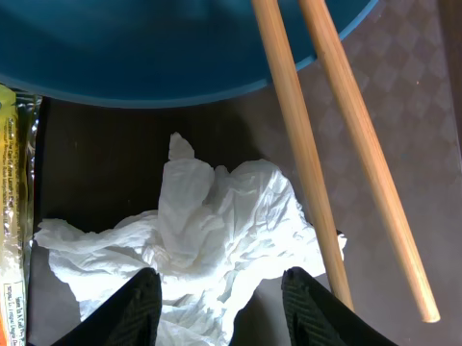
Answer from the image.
[request] Left or right: which way must the jaws travel to line up with the light blue bowl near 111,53?
[reply] Left
[request] Please tell me the depth of the white tissue as seen from the camera. Measure in mm.
[reply] 114 mm
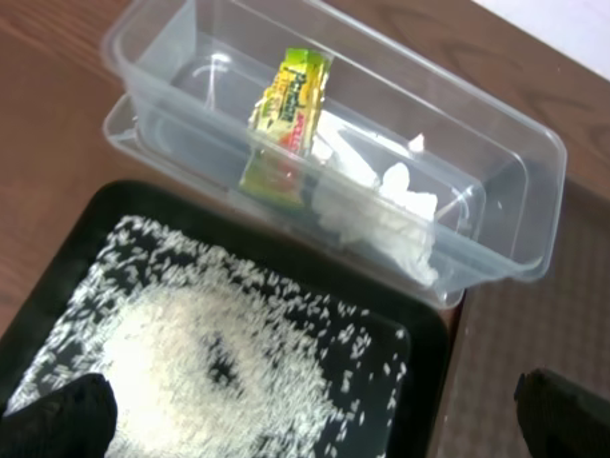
[request] Left or right: which way must the jaws travel to line up with the black tray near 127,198?
[reply] Left
[request] Please tell me the depth of the black tray as seen from the camera. Measure in mm.
[reply] 311 mm
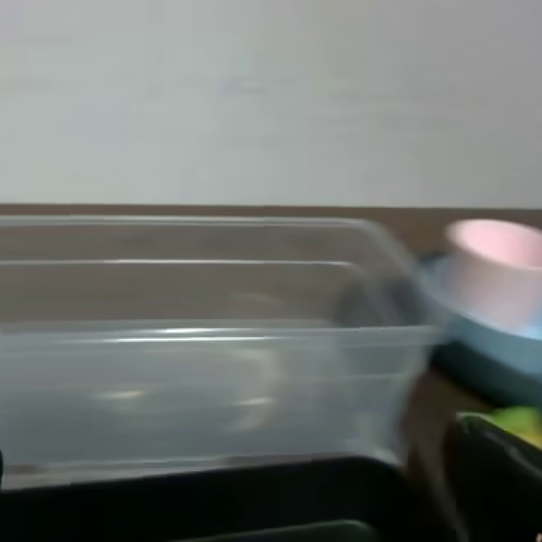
[request] Left or right: which way must the jaws travel to line up with the light blue bowl near 535,348?
[reply] Right
[request] Please tell me the depth of the light blue bowl near 535,348 as seen from the camera. Measure in mm.
[reply] 330 mm
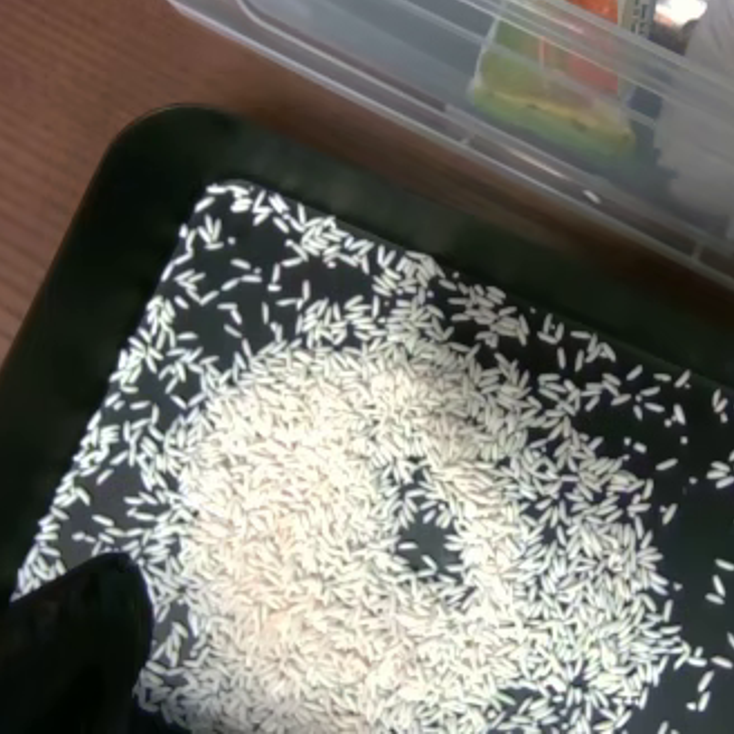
[request] Left or right: which way must the jaws travel to line up with the black tray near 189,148?
[reply] Left
[request] Please tell me the depth of the black tray as seen from the camera. Measure in mm.
[reply] 219 mm
